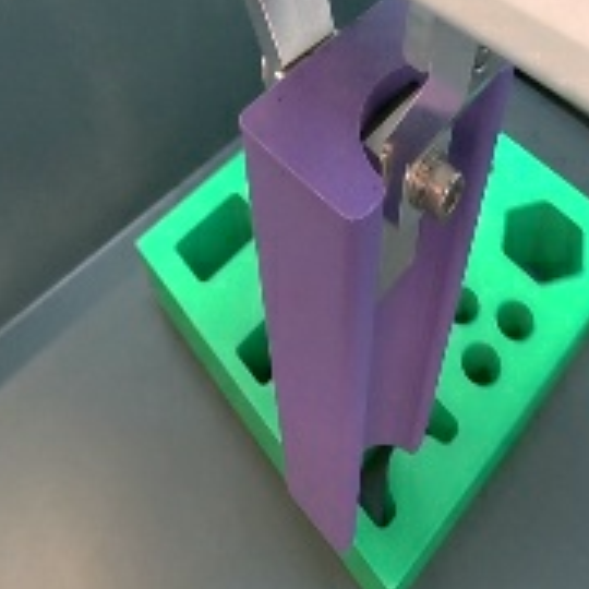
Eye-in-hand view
(1) From the camera's point of view, is the spot at pixel (433, 165) or the spot at pixel (4, 204) farther away?
Solution: The spot at pixel (4, 204)
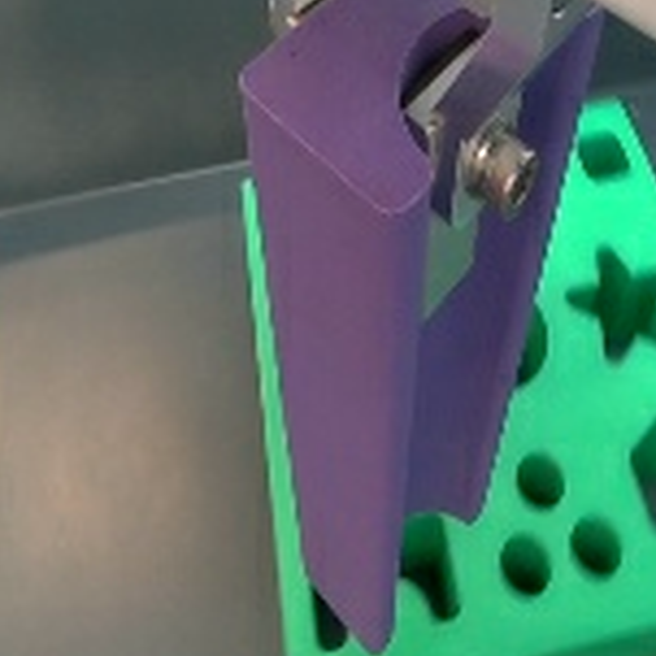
(2) From the camera's point of view, is the spot at pixel (10, 236) or the spot at pixel (219, 579) farther away?
Solution: The spot at pixel (10, 236)
